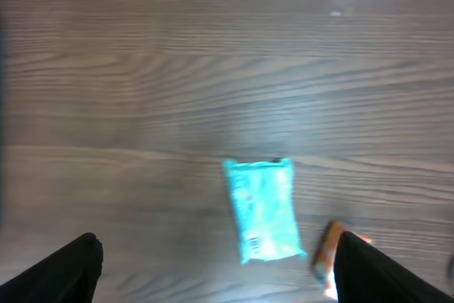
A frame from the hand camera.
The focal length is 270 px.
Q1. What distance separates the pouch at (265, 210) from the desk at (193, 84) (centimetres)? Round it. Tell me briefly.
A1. Measured point to point, the pouch at (265, 210) and the desk at (193, 84) are 18 cm apart.

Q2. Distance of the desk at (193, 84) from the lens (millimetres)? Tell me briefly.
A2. Along the camera's viewing axis, the desk at (193, 84) is 349 mm out.

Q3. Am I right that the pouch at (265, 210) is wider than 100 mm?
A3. nope

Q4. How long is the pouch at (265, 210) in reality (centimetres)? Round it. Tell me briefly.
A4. Measured along its longest side, the pouch at (265, 210) is about 12 cm.

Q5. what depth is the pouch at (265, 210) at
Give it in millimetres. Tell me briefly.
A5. The pouch at (265, 210) has a depth from the camera of 315 mm.

